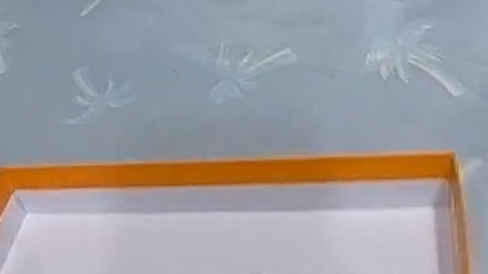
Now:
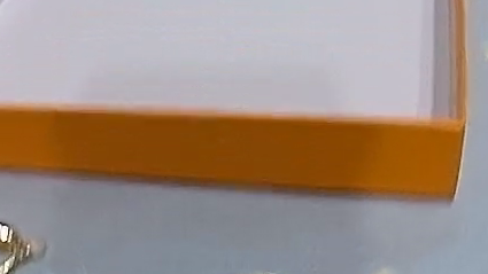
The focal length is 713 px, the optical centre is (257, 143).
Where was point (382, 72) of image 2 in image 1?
out of view
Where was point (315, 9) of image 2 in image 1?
out of view
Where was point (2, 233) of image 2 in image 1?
out of view
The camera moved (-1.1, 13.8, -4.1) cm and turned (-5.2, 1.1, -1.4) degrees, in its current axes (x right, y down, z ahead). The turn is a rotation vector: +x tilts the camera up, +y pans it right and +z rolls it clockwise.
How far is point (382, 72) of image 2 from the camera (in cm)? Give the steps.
Same point in image 1: out of view, so can't triangulate
Depth by eye ≈ 24.9 cm
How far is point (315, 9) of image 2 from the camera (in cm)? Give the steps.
Same point in image 1: out of view, so can't triangulate
Depth by eye ≈ 27.9 cm
